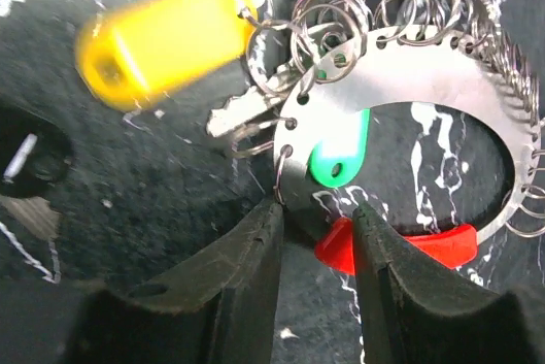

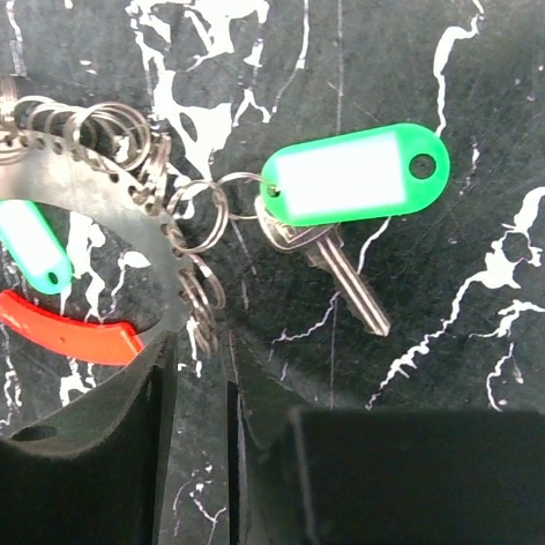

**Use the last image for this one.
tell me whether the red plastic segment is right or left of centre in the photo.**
left

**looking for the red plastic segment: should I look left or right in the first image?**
right

